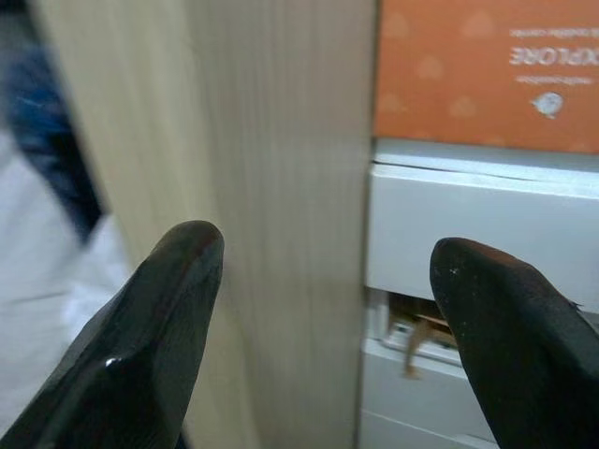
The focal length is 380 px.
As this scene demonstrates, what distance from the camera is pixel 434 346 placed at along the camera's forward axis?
1.597 feet

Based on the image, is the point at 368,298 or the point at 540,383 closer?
the point at 540,383

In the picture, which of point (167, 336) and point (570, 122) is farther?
point (570, 122)

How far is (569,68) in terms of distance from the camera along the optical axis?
0.28 m

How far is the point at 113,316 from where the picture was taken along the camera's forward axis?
6.2 centimetres

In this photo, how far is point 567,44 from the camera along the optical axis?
0.27 meters

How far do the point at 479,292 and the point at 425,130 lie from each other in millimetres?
283

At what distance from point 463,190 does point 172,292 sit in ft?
1.05

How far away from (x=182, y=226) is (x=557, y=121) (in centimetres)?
31.4

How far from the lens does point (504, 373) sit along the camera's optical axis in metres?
0.07

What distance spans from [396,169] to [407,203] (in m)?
0.03

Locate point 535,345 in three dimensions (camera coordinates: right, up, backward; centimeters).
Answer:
(3.7, -1.9, -6.1)

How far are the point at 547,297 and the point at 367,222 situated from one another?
12.98 inches

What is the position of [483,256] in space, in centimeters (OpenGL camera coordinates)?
(3.8, -0.7, -8.1)

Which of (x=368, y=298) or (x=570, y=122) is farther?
(x=368, y=298)

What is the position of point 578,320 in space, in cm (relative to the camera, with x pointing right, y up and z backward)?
(4.4, -1.5, -6.2)

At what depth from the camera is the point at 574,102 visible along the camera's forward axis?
286mm

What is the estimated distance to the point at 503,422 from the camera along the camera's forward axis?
71 millimetres

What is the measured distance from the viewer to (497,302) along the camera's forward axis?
7.1 cm

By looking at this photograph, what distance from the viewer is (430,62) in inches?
11.89

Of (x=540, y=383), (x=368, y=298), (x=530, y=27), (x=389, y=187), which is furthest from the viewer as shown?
(x=368, y=298)

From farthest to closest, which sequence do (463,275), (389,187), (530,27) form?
1. (389,187)
2. (530,27)
3. (463,275)

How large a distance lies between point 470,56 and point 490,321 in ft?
0.91
